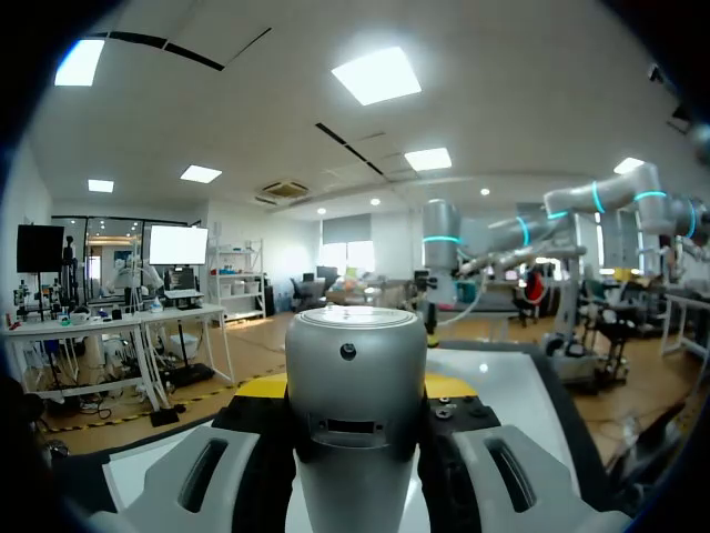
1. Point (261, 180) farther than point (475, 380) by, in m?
3.09
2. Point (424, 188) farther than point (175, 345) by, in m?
2.00
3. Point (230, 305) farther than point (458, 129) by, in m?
2.20
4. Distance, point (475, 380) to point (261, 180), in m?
4.14
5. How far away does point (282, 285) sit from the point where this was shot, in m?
5.71
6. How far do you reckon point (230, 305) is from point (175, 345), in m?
2.42
